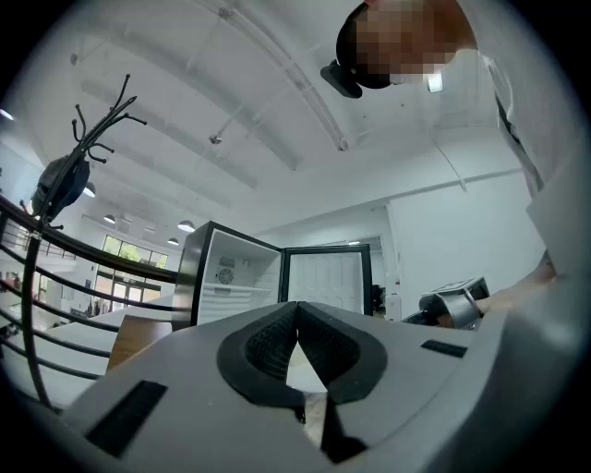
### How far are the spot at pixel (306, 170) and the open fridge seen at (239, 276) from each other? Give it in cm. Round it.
~306 centimetres

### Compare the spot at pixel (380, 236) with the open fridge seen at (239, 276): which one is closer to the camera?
the open fridge seen at (239, 276)

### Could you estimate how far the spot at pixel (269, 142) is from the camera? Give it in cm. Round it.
~270 centimetres

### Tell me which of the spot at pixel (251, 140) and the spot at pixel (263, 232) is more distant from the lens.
the spot at pixel (263, 232)

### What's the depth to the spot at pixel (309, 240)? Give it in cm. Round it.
~411 centimetres

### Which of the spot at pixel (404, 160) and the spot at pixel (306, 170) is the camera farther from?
the spot at pixel (306, 170)

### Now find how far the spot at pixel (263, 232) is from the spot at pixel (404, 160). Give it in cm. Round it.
~351 centimetres

